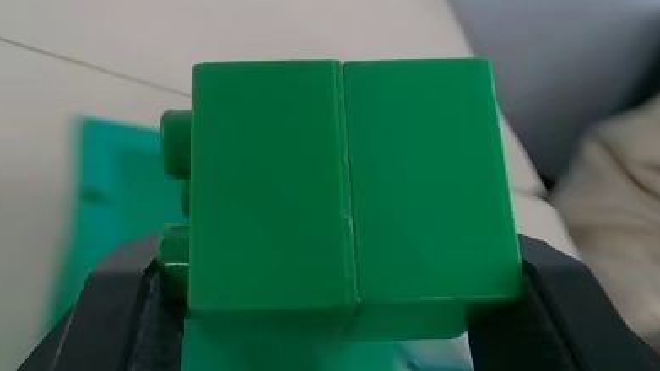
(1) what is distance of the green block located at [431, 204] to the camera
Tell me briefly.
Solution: Approximately 8.0 centimeters.
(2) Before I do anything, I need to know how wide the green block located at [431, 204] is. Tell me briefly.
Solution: My estimate is 1.9 centimeters.
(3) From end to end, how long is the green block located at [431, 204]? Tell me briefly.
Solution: Approximately 3.6 centimeters.
